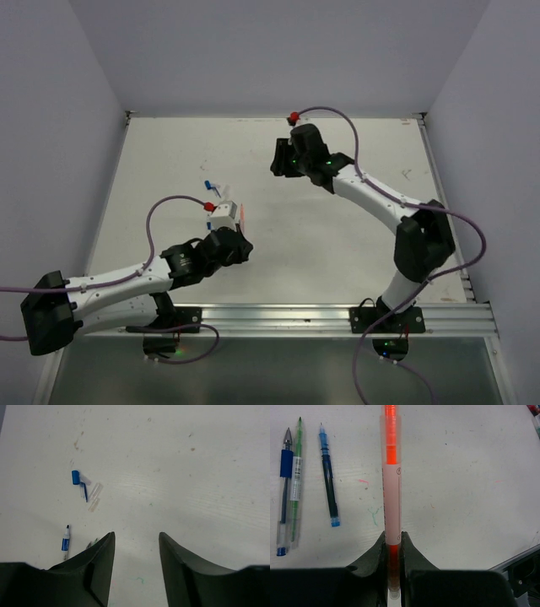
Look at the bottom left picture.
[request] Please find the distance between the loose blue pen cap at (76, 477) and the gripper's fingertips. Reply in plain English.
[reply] The distance from the fingertips to the loose blue pen cap at (76, 477) is 0.278 meters.
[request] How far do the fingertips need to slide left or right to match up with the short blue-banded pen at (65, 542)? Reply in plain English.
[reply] The off-center distance of the short blue-banded pen at (65, 542) from the gripper centerline is 0.164 meters left.
